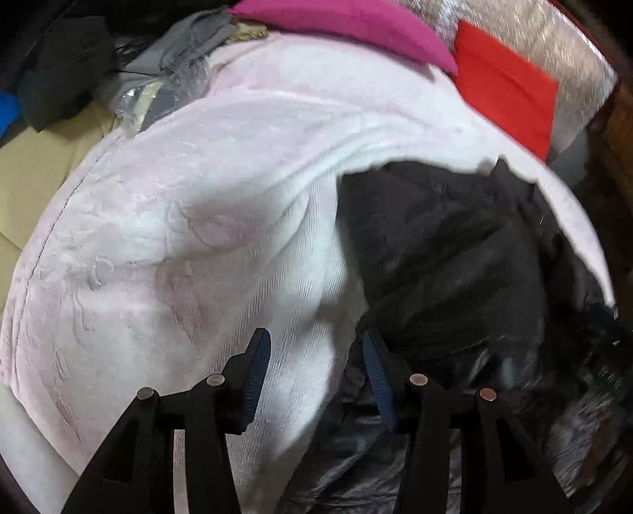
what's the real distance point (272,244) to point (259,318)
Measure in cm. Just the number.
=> 5.6
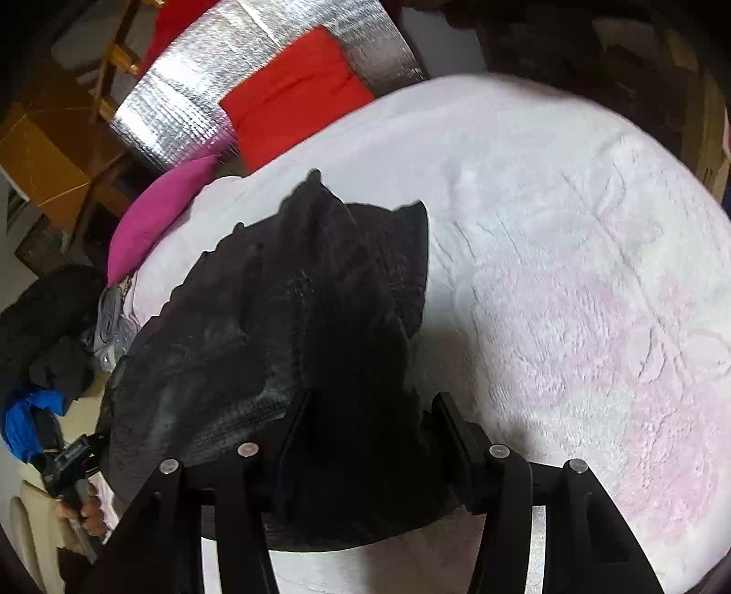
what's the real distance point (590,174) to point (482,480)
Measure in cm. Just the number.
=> 21.7
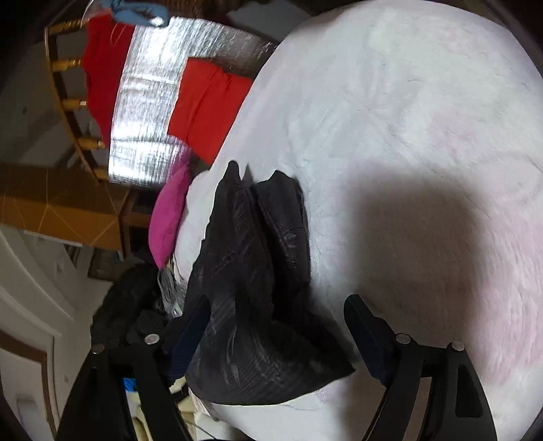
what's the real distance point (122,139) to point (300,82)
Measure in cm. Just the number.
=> 102.4
